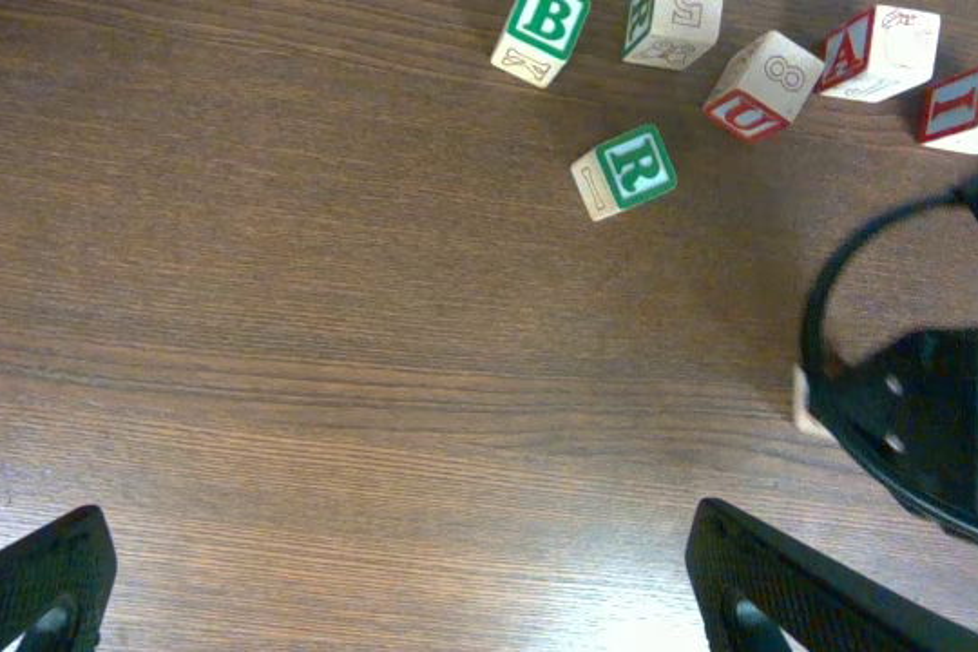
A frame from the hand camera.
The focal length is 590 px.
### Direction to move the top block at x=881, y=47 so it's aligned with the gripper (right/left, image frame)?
Left.

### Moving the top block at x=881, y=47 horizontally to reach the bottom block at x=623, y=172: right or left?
Left.

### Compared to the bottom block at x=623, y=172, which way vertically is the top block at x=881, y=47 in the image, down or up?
Up.

